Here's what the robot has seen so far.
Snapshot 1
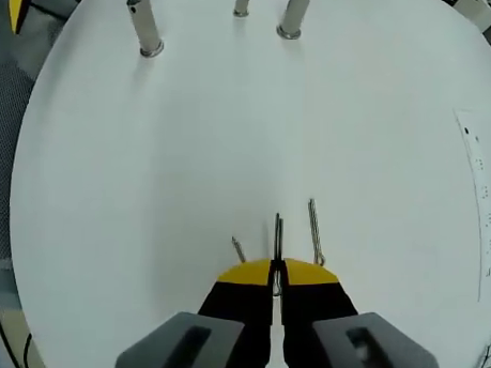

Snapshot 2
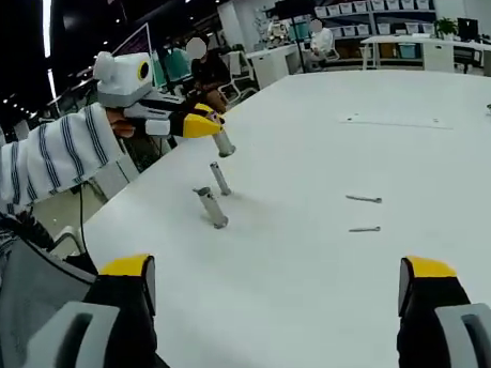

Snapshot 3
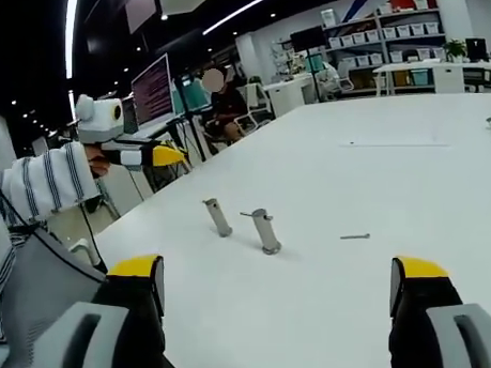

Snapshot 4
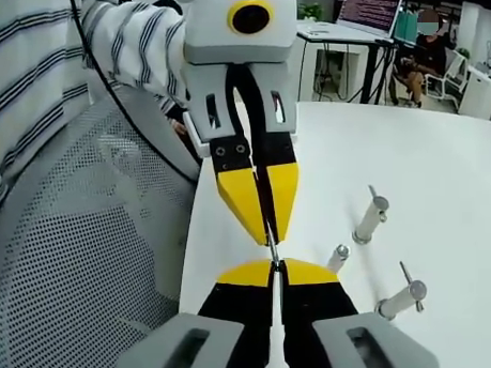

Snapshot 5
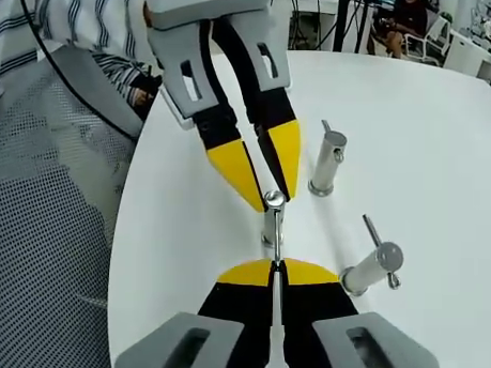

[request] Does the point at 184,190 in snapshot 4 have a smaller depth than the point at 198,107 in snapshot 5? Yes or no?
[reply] no
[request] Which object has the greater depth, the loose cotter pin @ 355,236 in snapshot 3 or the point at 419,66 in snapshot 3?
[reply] point at 419,66 in snapshot 3
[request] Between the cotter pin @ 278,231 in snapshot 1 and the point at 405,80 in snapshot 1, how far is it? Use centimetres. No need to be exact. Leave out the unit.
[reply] 24
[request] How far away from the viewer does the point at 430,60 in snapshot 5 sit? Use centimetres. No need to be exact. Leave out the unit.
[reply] 204
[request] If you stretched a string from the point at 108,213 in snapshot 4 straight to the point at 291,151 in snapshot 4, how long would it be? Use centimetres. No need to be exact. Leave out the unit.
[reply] 20
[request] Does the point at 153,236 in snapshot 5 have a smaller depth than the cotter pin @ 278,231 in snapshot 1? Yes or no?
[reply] no
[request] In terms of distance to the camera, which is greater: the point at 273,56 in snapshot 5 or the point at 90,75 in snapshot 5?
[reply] point at 90,75 in snapshot 5
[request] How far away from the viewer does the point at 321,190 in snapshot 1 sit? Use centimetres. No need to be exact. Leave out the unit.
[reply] 17
